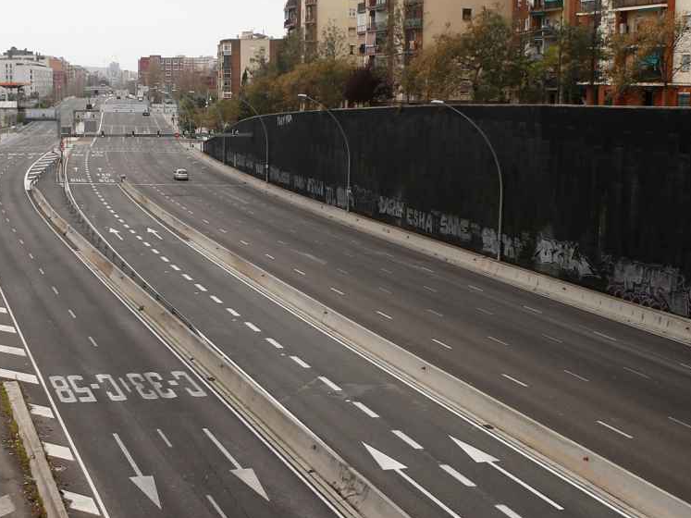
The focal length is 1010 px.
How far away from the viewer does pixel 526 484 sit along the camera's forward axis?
23.3 meters

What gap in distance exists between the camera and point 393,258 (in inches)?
2168

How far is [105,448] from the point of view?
2504 cm

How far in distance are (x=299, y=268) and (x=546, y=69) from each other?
86.9 ft

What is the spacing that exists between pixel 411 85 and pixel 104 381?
52.5 meters

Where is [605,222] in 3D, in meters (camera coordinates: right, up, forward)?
(10.65, 1.55, 43.59)

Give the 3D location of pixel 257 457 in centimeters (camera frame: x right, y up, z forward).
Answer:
(-217, -483, 2466)

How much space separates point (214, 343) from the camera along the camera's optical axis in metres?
35.6

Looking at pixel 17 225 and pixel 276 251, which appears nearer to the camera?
pixel 276 251

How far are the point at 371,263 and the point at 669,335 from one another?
58.9 feet

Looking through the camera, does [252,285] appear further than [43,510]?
Yes

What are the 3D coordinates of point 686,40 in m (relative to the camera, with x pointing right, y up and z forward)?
(20.06, 13.06, 62.54)

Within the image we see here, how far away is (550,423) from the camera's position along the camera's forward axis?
2748 centimetres

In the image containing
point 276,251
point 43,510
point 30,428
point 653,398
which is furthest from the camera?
point 276,251

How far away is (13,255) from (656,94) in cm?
4006

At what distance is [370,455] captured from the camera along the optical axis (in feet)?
81.4

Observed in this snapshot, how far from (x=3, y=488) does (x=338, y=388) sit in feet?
36.9

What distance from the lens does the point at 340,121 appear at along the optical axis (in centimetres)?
7455

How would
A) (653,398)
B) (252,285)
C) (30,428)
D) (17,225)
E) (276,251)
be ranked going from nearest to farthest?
(30,428), (653,398), (252,285), (276,251), (17,225)

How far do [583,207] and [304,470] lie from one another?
25.2m

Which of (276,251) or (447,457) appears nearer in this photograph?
(447,457)

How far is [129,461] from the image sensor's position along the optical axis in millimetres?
24146

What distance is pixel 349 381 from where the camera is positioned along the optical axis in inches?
1230
